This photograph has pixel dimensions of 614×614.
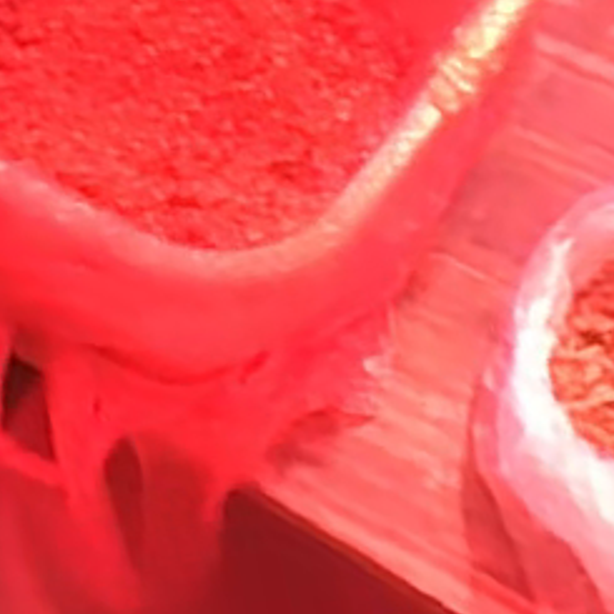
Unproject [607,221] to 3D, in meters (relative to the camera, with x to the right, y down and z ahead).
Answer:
(0.151, -0.043, 0.736)

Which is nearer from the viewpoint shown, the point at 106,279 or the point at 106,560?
the point at 106,279

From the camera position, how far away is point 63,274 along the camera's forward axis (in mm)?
635

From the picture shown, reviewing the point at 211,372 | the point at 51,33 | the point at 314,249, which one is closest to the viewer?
the point at 314,249

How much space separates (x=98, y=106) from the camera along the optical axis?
78.4 cm

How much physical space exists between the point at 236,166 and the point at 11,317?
0.155 m

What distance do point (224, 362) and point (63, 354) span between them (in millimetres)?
78

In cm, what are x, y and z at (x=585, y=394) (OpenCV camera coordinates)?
(13.2, 4.1, 69.9)

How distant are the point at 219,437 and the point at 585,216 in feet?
0.709

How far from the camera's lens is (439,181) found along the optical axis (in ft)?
2.175

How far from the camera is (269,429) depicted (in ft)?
2.283

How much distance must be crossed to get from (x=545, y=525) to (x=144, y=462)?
0.192m

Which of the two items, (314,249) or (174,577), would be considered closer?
(314,249)

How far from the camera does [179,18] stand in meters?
0.798

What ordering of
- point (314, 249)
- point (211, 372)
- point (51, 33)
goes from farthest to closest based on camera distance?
point (51, 33)
point (211, 372)
point (314, 249)

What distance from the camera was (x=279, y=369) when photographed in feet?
2.338

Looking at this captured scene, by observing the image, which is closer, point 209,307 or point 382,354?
point 209,307

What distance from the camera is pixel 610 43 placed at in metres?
0.892

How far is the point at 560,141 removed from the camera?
84.0 centimetres

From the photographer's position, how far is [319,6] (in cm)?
84.0

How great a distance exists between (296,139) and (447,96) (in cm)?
14.0

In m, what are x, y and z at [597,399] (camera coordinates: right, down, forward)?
(0.137, 0.043, 0.695)

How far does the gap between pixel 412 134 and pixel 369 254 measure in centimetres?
5.8
